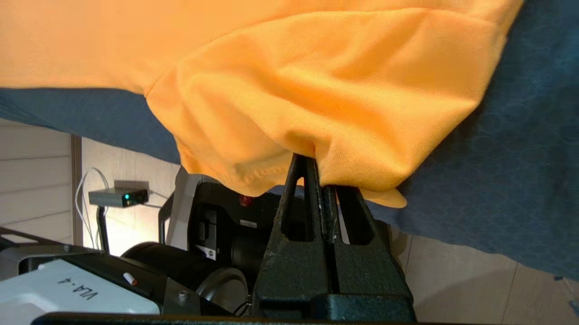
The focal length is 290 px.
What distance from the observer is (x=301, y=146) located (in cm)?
12.8

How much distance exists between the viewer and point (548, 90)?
10.2 centimetres

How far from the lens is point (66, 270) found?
0.351 meters

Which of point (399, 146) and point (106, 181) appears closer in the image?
point (399, 146)

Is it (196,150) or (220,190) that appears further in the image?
(220,190)

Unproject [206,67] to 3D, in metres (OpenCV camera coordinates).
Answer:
(-0.044, -0.050, 0.153)

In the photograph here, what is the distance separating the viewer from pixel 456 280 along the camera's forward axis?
66.9 cm

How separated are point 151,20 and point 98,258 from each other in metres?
0.336

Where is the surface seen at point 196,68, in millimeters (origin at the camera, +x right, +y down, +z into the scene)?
(-51, -50, 156)

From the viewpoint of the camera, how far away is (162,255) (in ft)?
1.440

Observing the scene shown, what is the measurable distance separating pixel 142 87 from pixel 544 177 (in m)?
0.235

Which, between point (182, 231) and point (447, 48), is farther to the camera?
point (182, 231)

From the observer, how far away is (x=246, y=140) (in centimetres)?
15.0

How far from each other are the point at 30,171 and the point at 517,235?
5.098 ft

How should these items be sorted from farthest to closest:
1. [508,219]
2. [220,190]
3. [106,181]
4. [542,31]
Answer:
[106,181] → [220,190] → [508,219] → [542,31]

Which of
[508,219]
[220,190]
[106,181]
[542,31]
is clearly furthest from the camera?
[106,181]

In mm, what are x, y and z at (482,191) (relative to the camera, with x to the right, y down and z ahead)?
(87, 13, 132)

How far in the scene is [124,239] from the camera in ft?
4.217

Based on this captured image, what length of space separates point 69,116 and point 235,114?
0.259m

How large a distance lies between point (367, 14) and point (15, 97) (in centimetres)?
42.1

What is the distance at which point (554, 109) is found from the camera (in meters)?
0.103

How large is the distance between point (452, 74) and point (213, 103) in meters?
0.108

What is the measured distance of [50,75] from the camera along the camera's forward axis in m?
0.271
